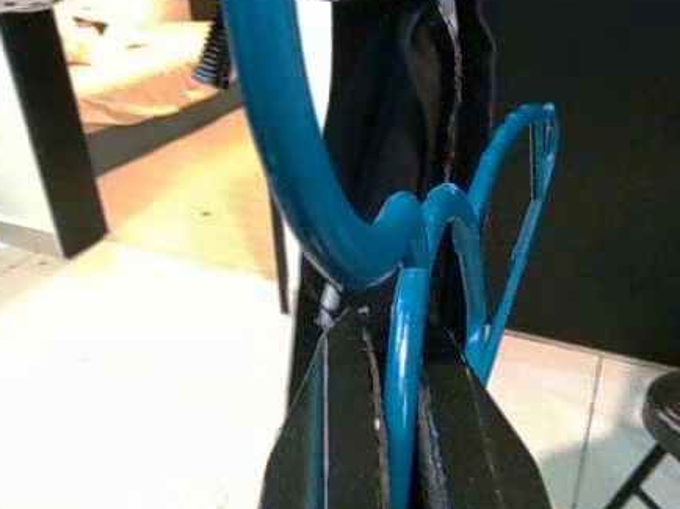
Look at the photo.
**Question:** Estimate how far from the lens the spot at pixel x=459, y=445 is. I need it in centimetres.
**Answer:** 7.2 centimetres

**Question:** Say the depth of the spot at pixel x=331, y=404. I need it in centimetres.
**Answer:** 7.4 centimetres

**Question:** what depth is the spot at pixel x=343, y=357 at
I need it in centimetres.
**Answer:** 8.1 centimetres

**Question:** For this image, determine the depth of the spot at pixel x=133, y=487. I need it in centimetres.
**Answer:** 100.4 centimetres

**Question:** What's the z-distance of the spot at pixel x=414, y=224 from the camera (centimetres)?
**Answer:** 7.8 centimetres

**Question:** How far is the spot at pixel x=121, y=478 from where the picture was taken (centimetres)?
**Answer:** 101.6 centimetres

